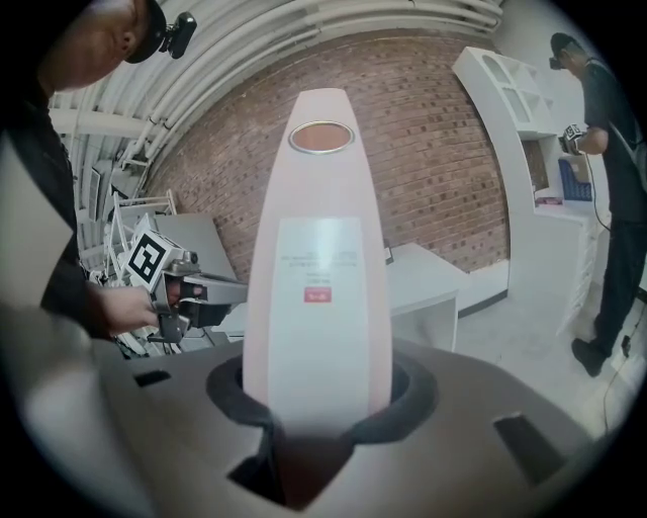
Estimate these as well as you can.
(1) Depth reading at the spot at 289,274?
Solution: 6.9 centimetres
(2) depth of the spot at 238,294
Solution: 20.1 centimetres
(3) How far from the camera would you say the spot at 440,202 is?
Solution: 82.6 centimetres
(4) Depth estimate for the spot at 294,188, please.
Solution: 8.9 centimetres
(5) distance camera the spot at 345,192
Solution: 8.8 centimetres
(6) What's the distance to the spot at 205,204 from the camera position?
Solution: 115.2 centimetres
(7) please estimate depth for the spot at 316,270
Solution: 7.0 centimetres
